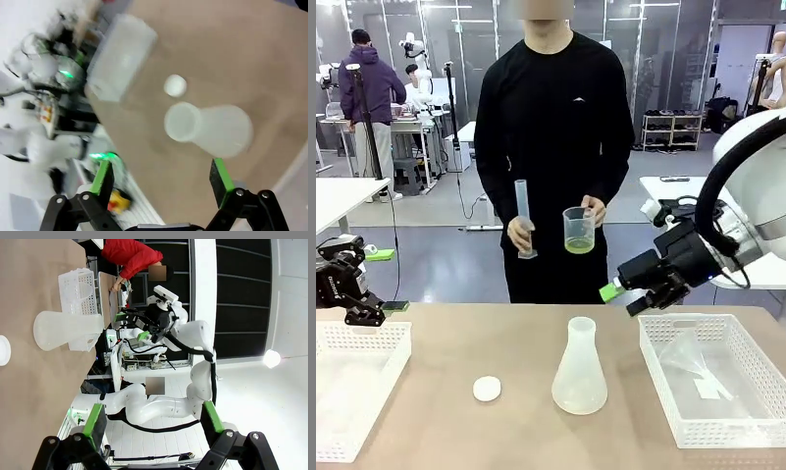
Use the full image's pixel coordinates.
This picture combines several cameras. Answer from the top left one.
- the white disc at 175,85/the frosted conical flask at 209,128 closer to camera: The frosted conical flask
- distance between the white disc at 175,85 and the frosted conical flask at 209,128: 24.4 cm
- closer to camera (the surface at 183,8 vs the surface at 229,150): The surface at 229,150
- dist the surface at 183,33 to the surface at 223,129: 33.7 cm
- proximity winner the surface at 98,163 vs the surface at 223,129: The surface at 223,129
